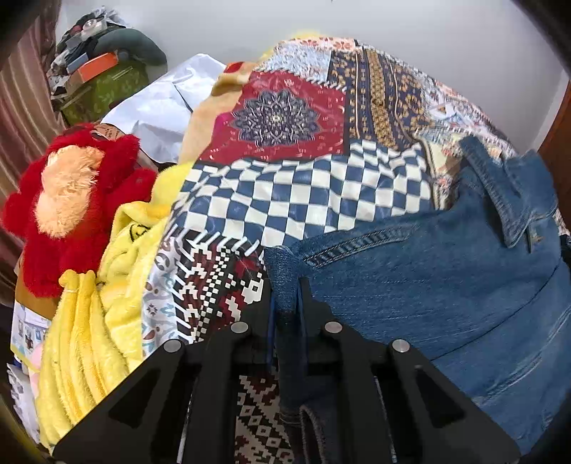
Need to know the nearer one: the yellow fleece blanket @ <103, 299> or the white bag @ <164, 107>. Tell me briefly.
Should be the yellow fleece blanket.
Need to know the nearer one: pixel <246, 216> or pixel <296, 302>. Tell me briefly.
Should be pixel <296, 302>.
Need to know the nearer one: pixel <142, 213> or the patchwork bedspread @ <303, 192>. Tell me briefly.
Should be the patchwork bedspread @ <303, 192>.
Need to know the nearer one: pixel <435, 98> or pixel <119, 359>. Tell me briefly.
Should be pixel <119, 359>.
Need to know the nearer one: pixel <286, 125> or pixel <294, 264>. Tell me briefly.
Should be pixel <294, 264>.
